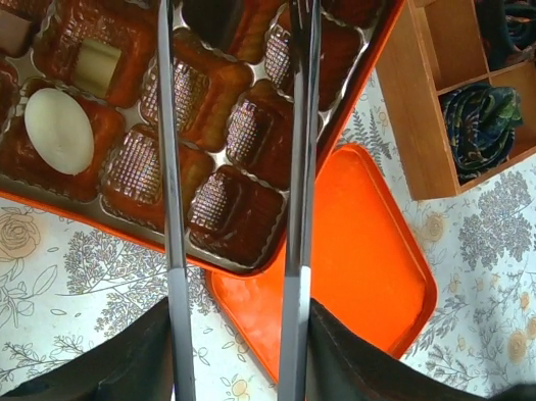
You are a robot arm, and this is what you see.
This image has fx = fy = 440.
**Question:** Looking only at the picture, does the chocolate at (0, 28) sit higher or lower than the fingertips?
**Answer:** Higher

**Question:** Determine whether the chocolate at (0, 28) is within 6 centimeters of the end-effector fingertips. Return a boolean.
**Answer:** False

